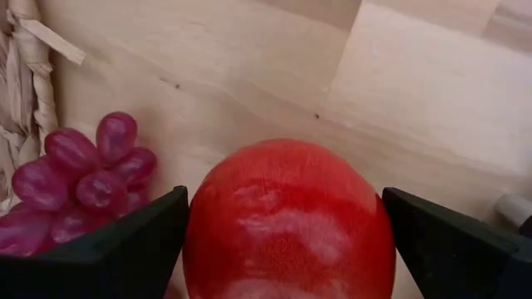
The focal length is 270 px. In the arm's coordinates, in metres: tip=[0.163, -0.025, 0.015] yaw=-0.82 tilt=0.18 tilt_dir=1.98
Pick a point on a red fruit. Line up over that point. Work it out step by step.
Red fruit: at (286, 220)
Going straight down, the gripper lands at: (289, 196)
Error right in the image ≈ 0.002 m
Error up in the image ≈ 0.009 m (measured in the arm's xy plane; from this camera angle, the point appears below the landing spot)
Image right, in the arm's axes = (cos(yaw), sin(yaw)) = (cos(-0.82), sin(-0.82)) = (0.682, -0.731)
Image up, in the arm's axes = (-sin(yaw), cos(yaw)) = (0.731, 0.682)
Move = error right × image right + error up × image up = 0.002 × (0.682, -0.731) + 0.009 × (0.731, 0.682) = (0.008, 0.005) m
Target = tip + move = (0.163, -0.025) + (0.008, 0.005) = (0.171, -0.020) m
Length of the move = √(0.008² + 0.005²) = 0.009 m
Already lined up (within 0.02 m)? 0.009 < 0.02, so yes
